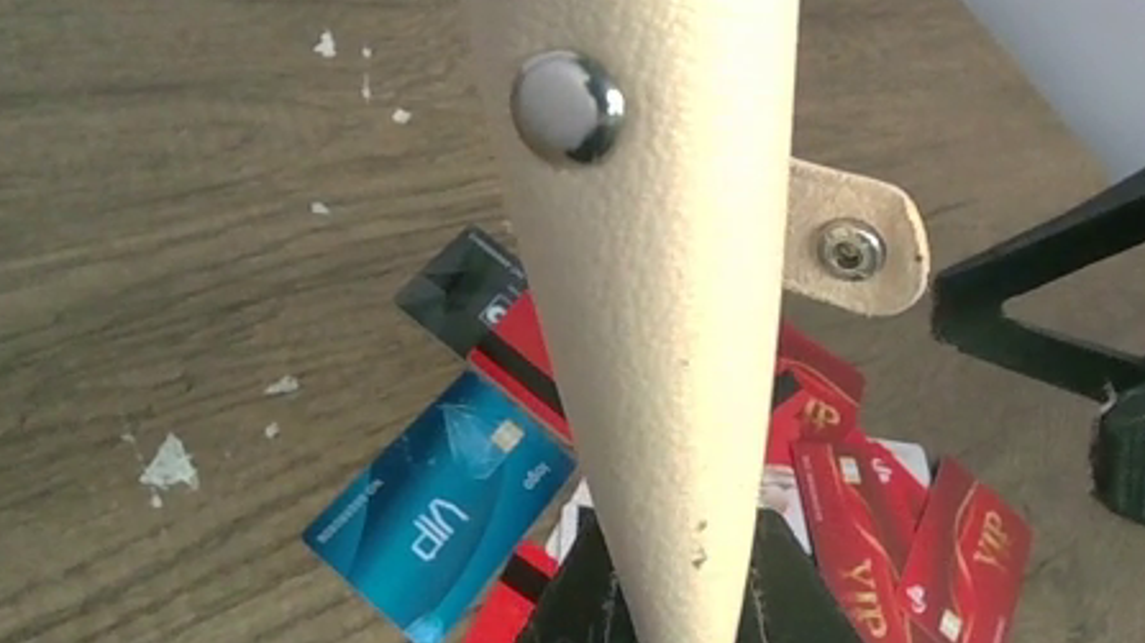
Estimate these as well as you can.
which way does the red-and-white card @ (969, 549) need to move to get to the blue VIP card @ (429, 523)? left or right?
Left
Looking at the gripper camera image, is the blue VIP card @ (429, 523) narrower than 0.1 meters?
Yes
